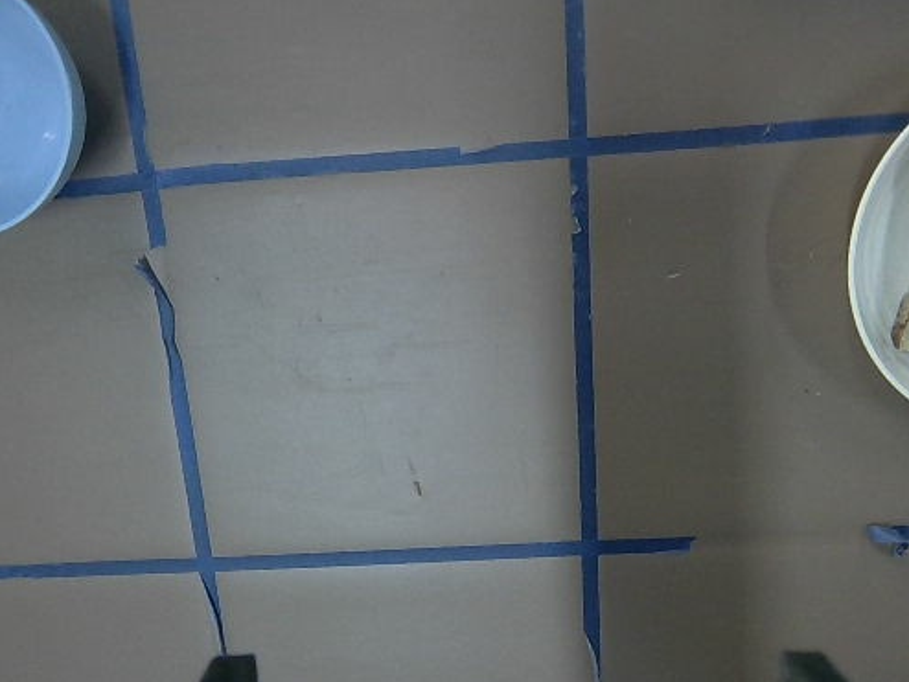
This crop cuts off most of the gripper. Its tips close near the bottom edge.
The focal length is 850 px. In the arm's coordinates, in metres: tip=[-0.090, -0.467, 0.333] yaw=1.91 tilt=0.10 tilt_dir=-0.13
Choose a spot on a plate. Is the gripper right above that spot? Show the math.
Plate: at (882, 293)
Going straight down, the gripper lands at: (497, 349)
Offset right in the picture ≈ 0.209 m
Offset up in the picture ≈ 0.029 m
Picture right, in the arm's axes = (cos(yaw), sin(yaw)) = (cos(1.91), sin(1.91)) = (-0.333, 0.943)
Picture up, in the arm's axes = (-sin(yaw), cos(yaw)) = (-0.943, -0.333)
Move = offset right · picture right + offset up · picture up = 0.209 · (-0.333, 0.943) + 0.029 · (-0.943, -0.333) = (-0.097, 0.187) m
New position = tip + move = (-0.090, -0.467) + (-0.097, 0.187) = (-0.187, -0.280) m
Distance to move = √((-0.097)² + 0.187²) = 0.211 m
Lined up (within 0.02 m)? 0.211 ≥ 0.02, so no
